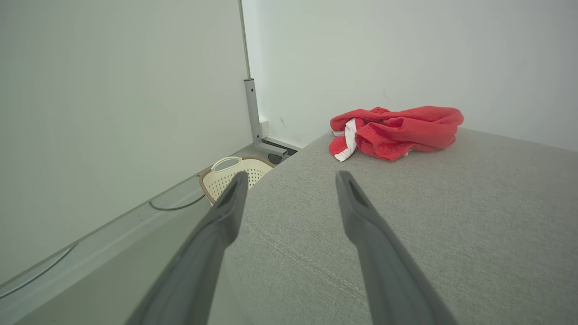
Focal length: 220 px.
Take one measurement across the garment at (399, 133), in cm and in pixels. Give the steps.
Physical span ≈ 20.6 cm
Edge pixels: (335, 135), (456, 132)
Span in the image = √((456 − 335)² + (135 − 132)²) = 121 px
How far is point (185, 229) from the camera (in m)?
0.761
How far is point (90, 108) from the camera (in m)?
0.548
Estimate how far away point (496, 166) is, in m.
0.320
